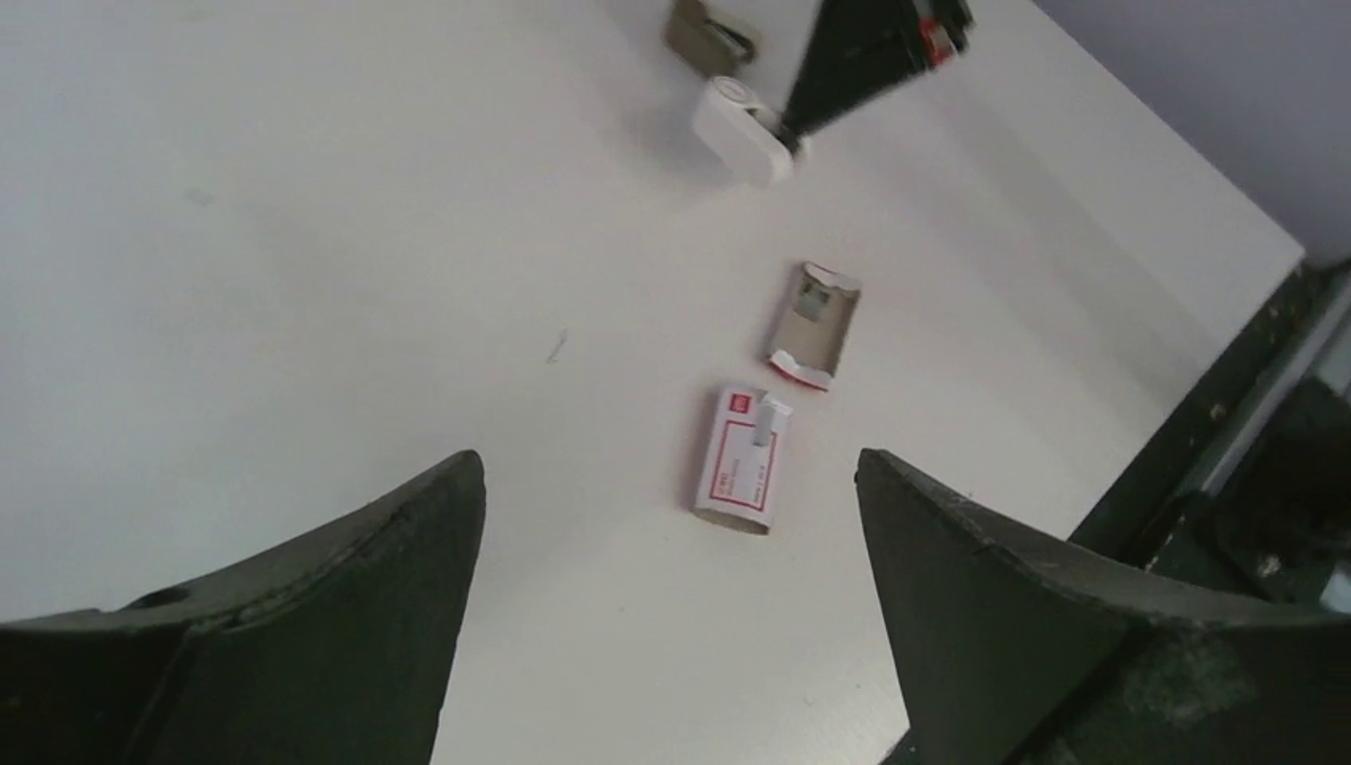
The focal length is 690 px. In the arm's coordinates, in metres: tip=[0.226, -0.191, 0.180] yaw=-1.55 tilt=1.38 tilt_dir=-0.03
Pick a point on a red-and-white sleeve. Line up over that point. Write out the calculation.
Red-and-white sleeve: at (743, 472)
Spot straight below the gripper: (572, 611)
Error right in the image ~ 0.074 m
Error up in the image ~ 0.064 m
Image right, in the arm's axes = (cos(yaw), sin(yaw)) = (cos(-1.55), sin(-1.55)) = (0.021, -1.000)
Image up, in the arm's axes = (-sin(yaw), cos(yaw)) = (1.000, 0.021)
Move = error right * image right + error up * image up = 0.074 * (0.021, -1.000) + 0.064 * (1.000, 0.021) = (0.066, -0.073) m
New position = tip + move = (0.226, -0.191) + (0.066, -0.073) = (0.292, -0.264) m
Distance to move = sqrt(0.066**2 + (-0.073)**2) = 0.098 m
Lined up to begin with (within 0.02 m)? 0.098 >= 0.02, so no
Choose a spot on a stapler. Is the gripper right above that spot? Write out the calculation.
Stapler: at (741, 131)
Spot straight below the gripper: (572, 611)
Error right in the image ~ 0.065 m
Error up in the image ~ 0.239 m
Image right, in the arm's axes = (cos(yaw), sin(yaw)) = (cos(-1.55), sin(-1.55)) = (0.021, -1.000)
Image up, in the arm's axes = (-sin(yaw), cos(yaw)) = (1.000, 0.021)
Move = error right * image right + error up * image up = 0.065 * (0.021, -1.000) + 0.239 * (1.000, 0.021) = (0.240, -0.060) m
New position = tip + move = (0.226, -0.191) + (0.240, -0.060) = (0.466, -0.251) m
Distance to move = sqrt(0.240**2 + (-0.060)**2) = 0.247 m
Lined up (within 0.02 m)? 0.247 >= 0.02, so no
